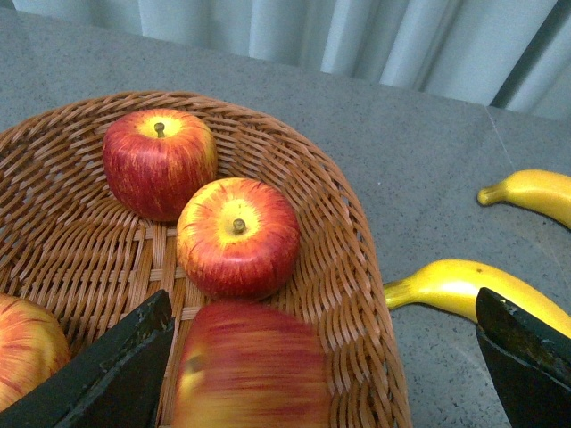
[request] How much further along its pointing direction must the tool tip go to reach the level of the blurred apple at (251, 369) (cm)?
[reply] Looks like 2cm.
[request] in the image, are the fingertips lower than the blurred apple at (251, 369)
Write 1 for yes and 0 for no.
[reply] 0.
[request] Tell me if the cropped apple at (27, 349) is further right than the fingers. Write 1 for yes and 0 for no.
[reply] 0
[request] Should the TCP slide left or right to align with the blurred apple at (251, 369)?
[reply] Hmm, left.
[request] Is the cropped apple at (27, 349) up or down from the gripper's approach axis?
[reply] It's down.
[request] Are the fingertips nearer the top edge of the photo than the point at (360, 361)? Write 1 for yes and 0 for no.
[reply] 1.
